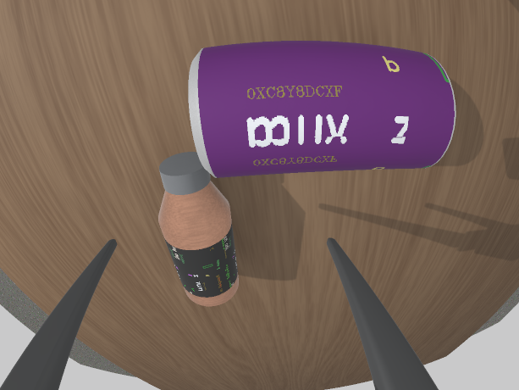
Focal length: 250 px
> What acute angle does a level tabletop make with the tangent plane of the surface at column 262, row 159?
24 deg.
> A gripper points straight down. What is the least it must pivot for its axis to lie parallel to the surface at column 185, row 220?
63 deg.
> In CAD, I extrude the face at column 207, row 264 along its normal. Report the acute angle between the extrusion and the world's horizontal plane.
71 deg.
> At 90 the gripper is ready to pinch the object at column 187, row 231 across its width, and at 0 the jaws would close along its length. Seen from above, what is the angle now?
87 deg.
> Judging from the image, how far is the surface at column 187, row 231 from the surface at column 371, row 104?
12 cm.
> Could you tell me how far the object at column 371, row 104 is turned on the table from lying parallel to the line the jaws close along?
5 deg.
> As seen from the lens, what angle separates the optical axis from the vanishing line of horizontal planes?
54 deg.
